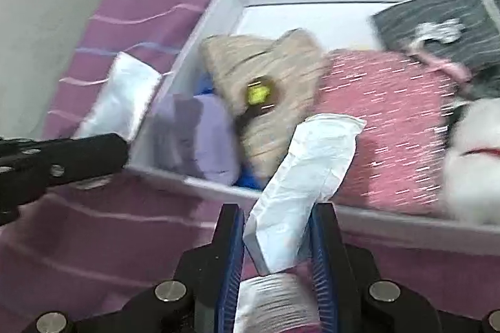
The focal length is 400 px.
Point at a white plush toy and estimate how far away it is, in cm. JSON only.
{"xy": [492, 170], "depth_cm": 16.5}
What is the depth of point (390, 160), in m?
0.188
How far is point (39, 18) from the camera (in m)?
0.465
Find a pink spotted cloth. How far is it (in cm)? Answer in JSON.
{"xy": [389, 124], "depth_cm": 20.0}
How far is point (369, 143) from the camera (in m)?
0.197
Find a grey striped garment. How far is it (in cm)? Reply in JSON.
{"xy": [459, 28], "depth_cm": 21.2}
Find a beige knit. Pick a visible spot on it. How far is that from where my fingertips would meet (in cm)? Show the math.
Where the fingertips would meet: pixel (278, 222), depth ≈ 12.9 cm
Beige knit: pixel (269, 68), depth ≈ 23.8 cm
Ahead = object depth - fingertip depth = 23.8 - 12.9 = 10.9 cm
Right of the fingertips ≈ -0.4 cm
Down from the fingertips ≈ -6.3 cm
Distance = sqrt(ahead^2 + right^2 + down^2) = sqrt(10.9^2 + (-0.4)^2 + (-6.3)^2) = 12.6 cm
